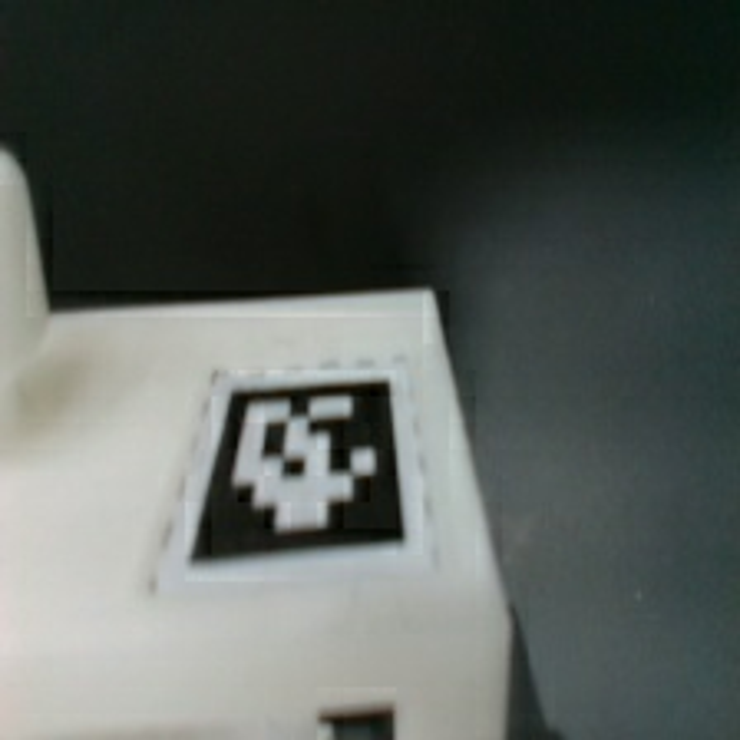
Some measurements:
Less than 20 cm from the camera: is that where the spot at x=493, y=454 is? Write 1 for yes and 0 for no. 1
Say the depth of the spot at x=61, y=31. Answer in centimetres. 8.8
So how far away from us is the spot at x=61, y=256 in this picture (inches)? 3.8
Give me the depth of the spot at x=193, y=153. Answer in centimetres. 9.3
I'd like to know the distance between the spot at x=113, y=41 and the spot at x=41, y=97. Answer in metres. 0.014
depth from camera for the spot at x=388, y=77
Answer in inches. 3.5
